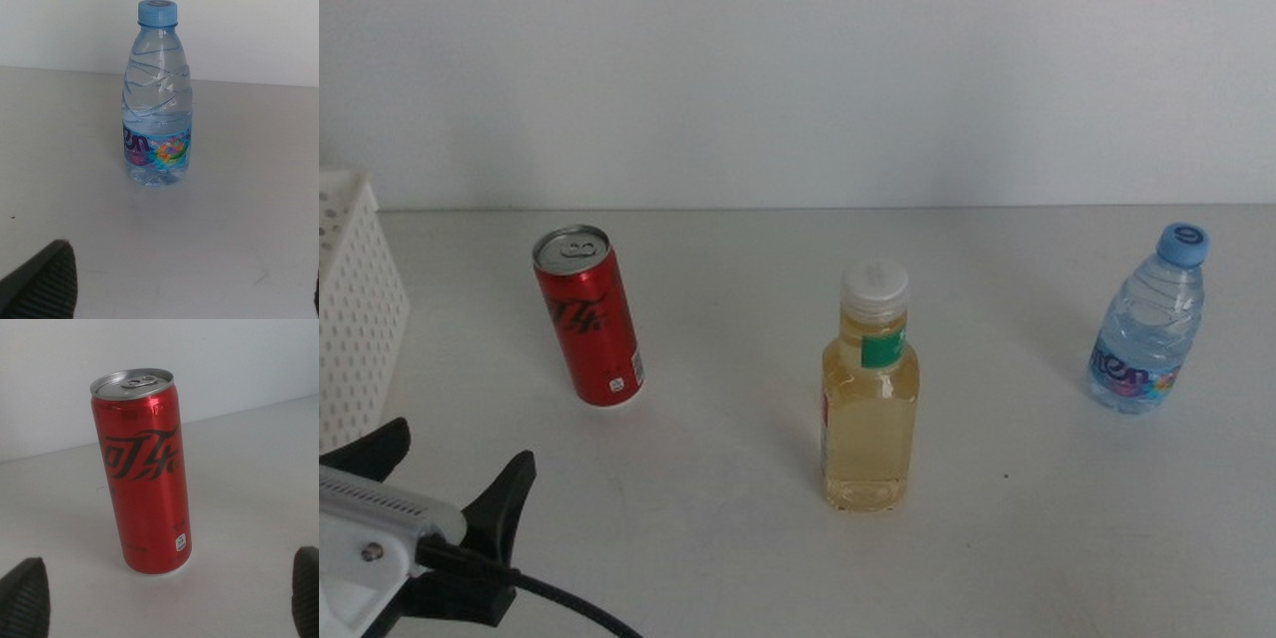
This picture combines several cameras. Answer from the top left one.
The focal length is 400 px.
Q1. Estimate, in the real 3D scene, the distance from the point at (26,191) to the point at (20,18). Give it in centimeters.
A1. 33.2 centimeters or so.

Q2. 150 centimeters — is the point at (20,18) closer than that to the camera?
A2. Yes

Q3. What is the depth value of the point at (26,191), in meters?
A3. It's 0.382 meters away.

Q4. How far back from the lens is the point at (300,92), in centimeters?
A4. Estimated at 61.3 centimeters.

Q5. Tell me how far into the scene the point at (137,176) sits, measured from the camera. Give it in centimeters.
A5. Approximately 38.6 centimeters.

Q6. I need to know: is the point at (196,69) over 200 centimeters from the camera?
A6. No

